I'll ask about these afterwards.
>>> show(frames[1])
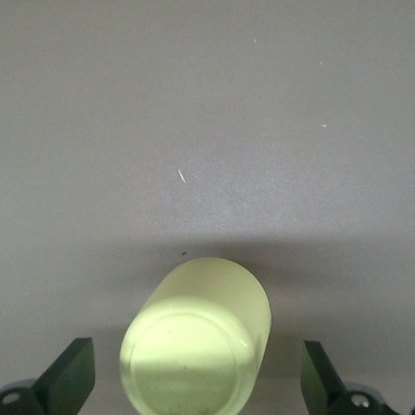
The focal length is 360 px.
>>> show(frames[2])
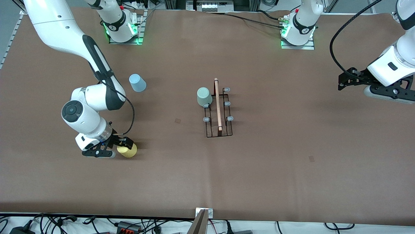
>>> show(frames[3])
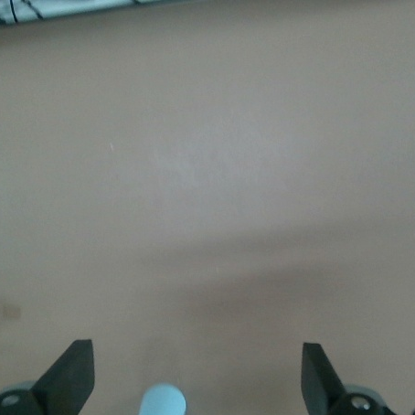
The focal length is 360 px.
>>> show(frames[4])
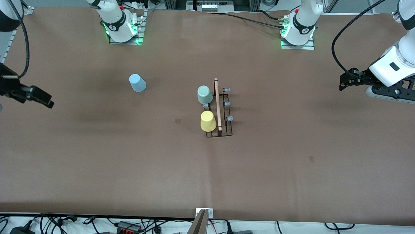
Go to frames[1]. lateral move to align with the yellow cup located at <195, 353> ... Left 0.1 centimetres.
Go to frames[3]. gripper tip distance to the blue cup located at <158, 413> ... 44.8 centimetres.
